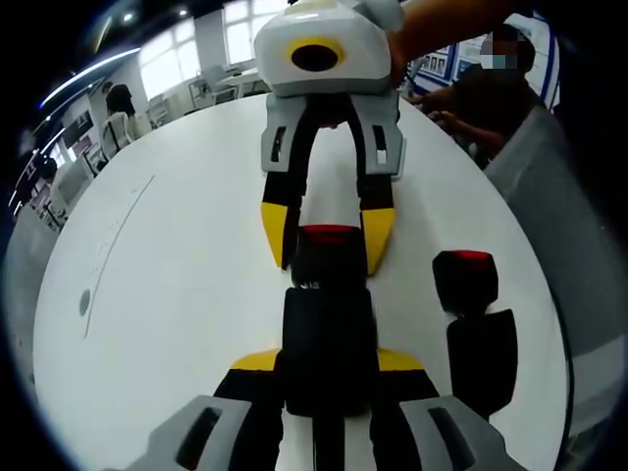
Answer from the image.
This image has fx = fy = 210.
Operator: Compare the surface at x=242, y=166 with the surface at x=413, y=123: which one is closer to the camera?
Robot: It looks like the surface at x=242, y=166 is nearer.
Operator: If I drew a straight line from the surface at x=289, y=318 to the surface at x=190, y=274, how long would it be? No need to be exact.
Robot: Just about 11 cm.
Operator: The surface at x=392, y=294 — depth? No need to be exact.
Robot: Depth: 15 cm.
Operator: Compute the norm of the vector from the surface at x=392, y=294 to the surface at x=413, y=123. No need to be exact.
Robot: It's about 37 cm.
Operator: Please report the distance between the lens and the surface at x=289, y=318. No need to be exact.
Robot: It's 11 cm away.
